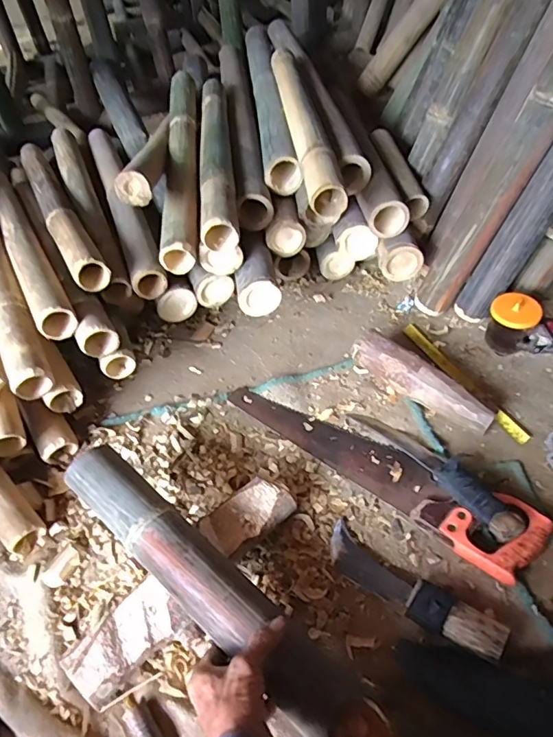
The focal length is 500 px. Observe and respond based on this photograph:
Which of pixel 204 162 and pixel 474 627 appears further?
pixel 204 162

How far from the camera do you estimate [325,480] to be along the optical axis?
2.434 feet

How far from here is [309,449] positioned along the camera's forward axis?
776mm

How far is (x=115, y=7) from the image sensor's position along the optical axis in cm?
229.3

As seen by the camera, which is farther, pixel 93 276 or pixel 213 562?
pixel 93 276

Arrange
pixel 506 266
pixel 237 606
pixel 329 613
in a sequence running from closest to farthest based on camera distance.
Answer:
pixel 237 606
pixel 329 613
pixel 506 266

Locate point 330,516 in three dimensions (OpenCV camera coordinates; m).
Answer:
(0.076, 0.210, 0.704)

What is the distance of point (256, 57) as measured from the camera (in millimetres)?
1329

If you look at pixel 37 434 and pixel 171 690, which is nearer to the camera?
pixel 171 690

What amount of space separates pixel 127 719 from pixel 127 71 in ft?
5.973

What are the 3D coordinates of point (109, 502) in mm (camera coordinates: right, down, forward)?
(-204, 164, 605)

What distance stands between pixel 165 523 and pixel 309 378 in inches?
15.02

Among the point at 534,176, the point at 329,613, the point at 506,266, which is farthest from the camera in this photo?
the point at 506,266

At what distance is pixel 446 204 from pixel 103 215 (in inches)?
25.99

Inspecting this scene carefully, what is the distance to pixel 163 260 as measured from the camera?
0.823 metres

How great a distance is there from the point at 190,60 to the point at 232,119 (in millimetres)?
459

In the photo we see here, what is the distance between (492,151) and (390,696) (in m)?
0.802

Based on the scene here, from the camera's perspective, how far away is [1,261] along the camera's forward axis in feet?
2.774

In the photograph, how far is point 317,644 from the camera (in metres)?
0.595

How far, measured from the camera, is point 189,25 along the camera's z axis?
2.074 meters

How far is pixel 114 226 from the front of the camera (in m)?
0.947

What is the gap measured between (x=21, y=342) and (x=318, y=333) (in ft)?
1.659

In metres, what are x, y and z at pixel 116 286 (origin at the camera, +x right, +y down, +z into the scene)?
(-0.269, -0.138, 0.837)
